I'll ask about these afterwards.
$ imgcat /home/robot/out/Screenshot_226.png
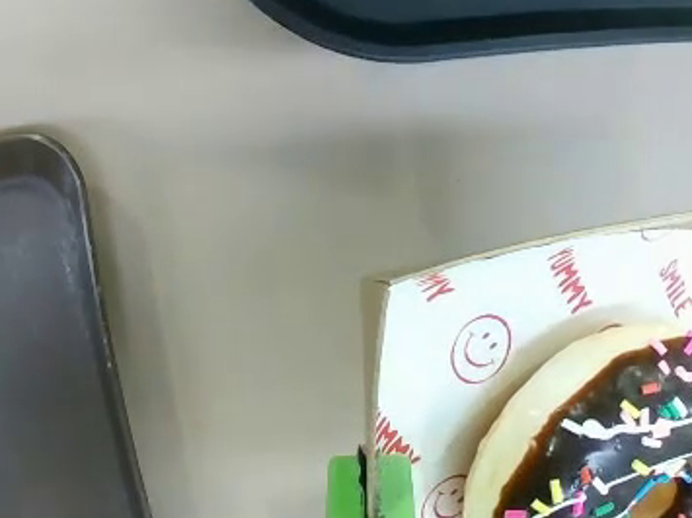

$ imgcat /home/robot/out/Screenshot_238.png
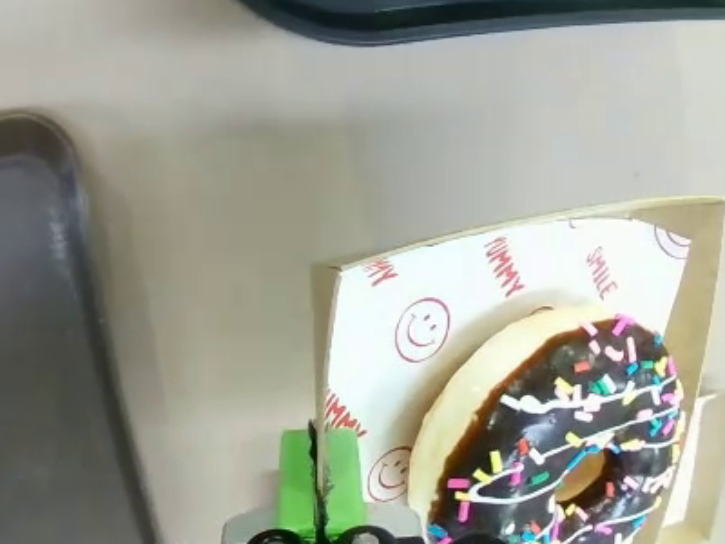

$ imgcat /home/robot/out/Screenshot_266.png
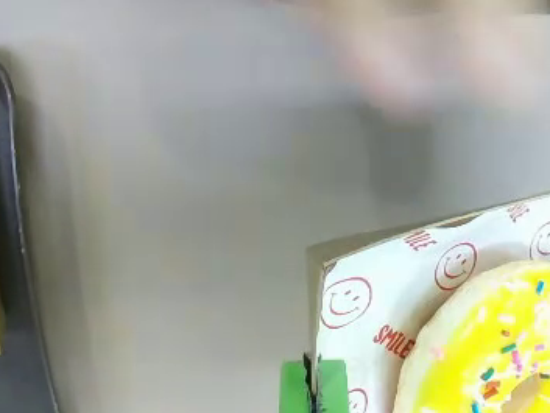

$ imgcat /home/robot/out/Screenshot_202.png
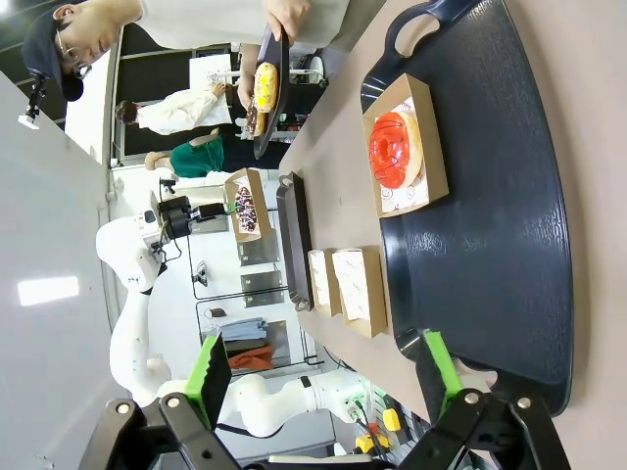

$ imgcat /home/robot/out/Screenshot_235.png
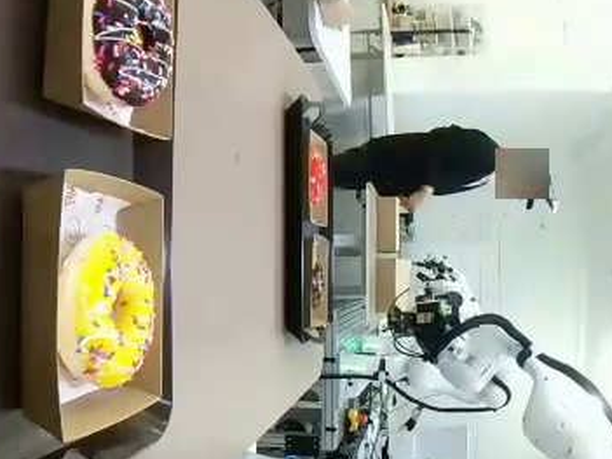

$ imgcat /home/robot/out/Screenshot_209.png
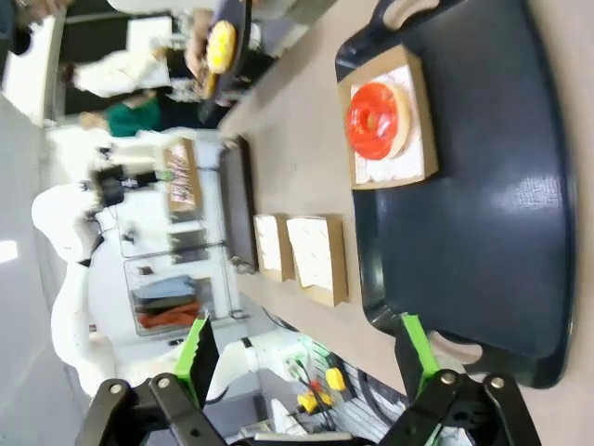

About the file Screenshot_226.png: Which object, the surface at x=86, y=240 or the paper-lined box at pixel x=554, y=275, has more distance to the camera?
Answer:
The surface at x=86, y=240.
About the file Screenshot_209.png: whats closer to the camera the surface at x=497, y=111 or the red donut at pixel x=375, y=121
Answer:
The surface at x=497, y=111.
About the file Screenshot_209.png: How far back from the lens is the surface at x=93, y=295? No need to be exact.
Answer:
353 centimeters.
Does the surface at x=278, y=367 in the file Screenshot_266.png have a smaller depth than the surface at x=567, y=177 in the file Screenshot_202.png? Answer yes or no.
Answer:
No.
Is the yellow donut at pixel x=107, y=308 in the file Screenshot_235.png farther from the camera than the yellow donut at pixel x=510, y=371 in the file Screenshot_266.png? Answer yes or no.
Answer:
Yes.
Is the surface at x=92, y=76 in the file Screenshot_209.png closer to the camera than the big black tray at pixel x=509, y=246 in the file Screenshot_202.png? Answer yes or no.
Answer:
No.
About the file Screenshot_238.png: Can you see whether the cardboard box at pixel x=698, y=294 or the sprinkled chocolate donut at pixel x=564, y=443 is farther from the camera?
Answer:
The cardboard box.
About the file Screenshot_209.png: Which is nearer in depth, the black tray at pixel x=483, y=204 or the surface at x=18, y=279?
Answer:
The black tray at pixel x=483, y=204.
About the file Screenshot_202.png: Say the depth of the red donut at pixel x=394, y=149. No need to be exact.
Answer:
39 centimeters.
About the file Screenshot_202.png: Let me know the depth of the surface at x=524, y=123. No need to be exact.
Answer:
24 centimeters.
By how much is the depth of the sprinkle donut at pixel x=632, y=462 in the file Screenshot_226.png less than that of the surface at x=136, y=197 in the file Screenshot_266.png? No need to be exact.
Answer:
17 centimeters.
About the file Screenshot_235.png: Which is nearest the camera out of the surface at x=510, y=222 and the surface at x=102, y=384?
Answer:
The surface at x=102, y=384.
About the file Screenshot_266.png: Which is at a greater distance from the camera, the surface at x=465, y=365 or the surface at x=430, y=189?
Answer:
The surface at x=430, y=189.
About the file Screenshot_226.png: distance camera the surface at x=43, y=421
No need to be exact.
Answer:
33 centimeters.
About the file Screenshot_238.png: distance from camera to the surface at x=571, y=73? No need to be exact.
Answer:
38 centimeters.
